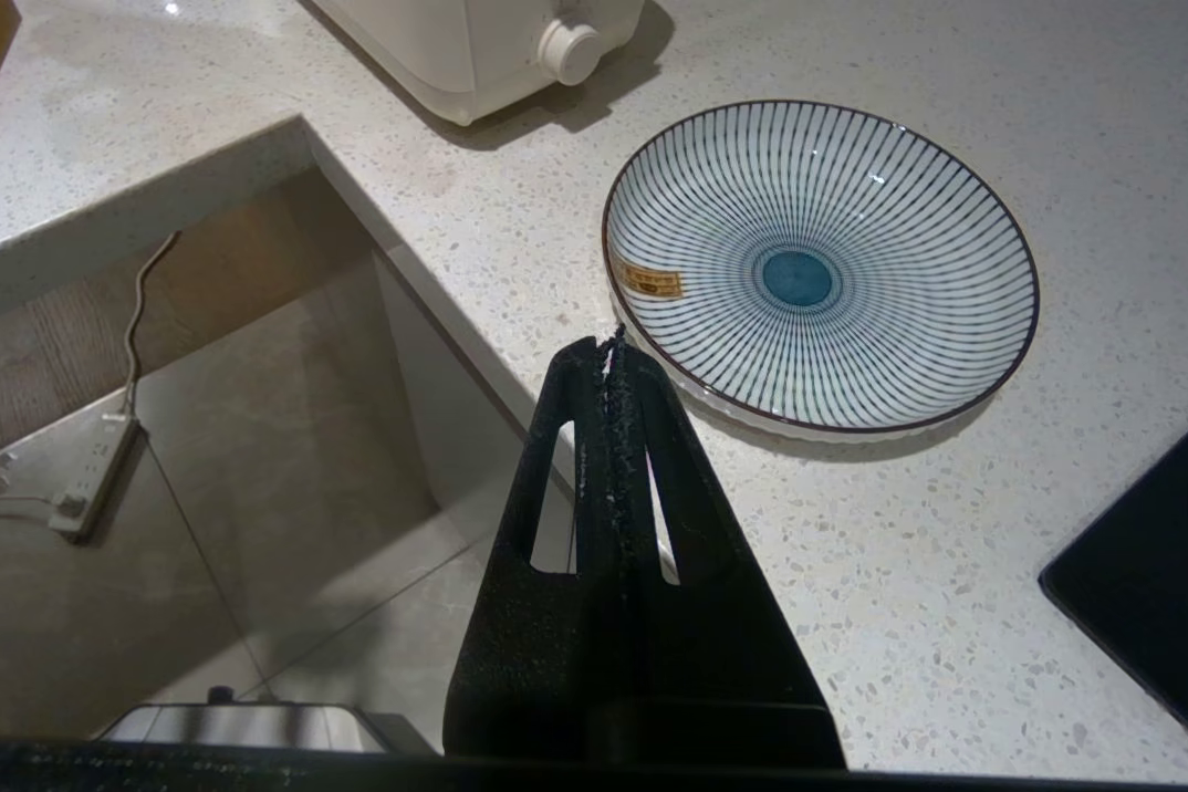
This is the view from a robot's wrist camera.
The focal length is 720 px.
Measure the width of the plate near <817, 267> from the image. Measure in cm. 18.3 centimeters
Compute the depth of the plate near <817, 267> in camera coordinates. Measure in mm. 330 millimeters
